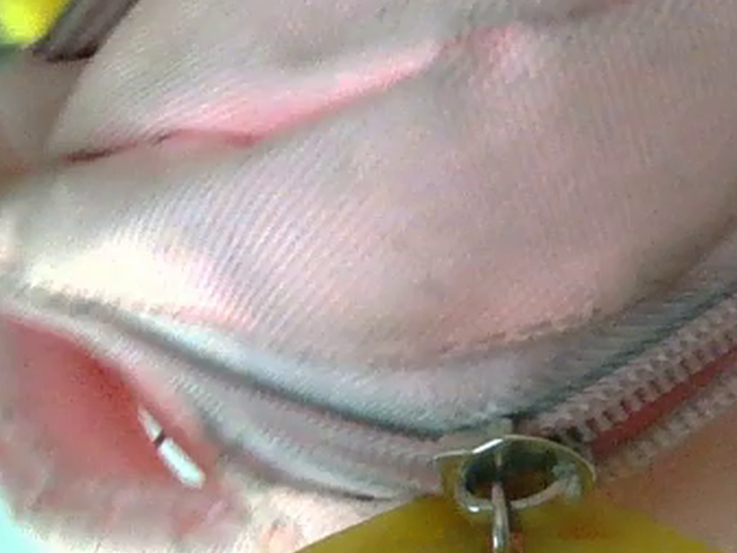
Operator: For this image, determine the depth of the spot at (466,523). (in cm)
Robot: About 8.2 cm.
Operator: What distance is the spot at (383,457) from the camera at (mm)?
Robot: About 87 mm.
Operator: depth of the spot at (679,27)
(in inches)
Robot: About 3.0 in.
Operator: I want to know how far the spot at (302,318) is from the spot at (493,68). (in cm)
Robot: About 3.0 cm.
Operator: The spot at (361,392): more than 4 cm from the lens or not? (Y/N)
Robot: Y.
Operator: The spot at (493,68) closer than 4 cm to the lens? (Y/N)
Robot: N.
